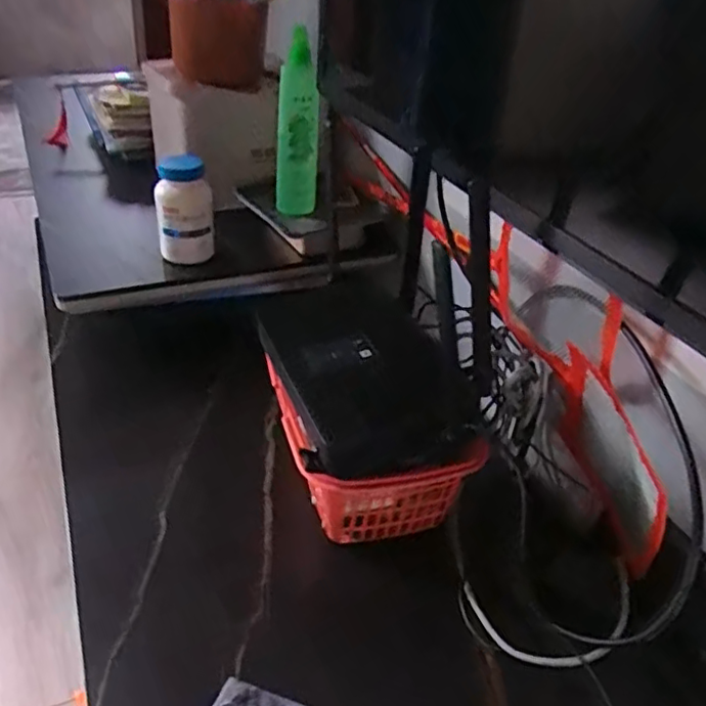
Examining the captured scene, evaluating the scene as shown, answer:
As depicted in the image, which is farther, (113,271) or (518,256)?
(113,271)

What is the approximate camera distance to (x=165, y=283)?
693 mm

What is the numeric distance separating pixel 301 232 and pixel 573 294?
329 mm

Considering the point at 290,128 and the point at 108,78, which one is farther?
the point at 108,78

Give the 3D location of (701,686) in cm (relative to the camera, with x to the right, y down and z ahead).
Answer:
(22.6, 21.7, 42.1)

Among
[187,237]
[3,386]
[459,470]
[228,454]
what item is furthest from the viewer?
[3,386]

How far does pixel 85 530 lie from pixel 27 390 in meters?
0.89

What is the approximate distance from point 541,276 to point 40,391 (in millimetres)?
1108

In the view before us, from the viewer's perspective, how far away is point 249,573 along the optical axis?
2.180 feet

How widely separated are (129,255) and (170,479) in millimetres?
484

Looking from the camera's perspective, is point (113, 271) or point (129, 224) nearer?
point (129, 224)

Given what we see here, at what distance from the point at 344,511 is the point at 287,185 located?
41.0 centimetres

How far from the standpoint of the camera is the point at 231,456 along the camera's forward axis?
643 millimetres

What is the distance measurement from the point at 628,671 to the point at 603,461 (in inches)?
5.96

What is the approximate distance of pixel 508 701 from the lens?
0.44m

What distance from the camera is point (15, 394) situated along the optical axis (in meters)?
1.37

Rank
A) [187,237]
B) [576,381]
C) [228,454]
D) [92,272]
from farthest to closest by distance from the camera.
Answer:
[92,272] > [187,237] > [228,454] > [576,381]

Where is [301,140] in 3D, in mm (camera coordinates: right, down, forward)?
(-57, -235, 717)

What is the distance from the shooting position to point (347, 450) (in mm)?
454

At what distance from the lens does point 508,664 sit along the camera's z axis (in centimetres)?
45.2

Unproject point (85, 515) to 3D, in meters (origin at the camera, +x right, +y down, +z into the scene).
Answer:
(-0.235, 0.143, 0.570)

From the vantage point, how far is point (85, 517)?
0.57m

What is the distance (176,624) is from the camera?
0.65 m
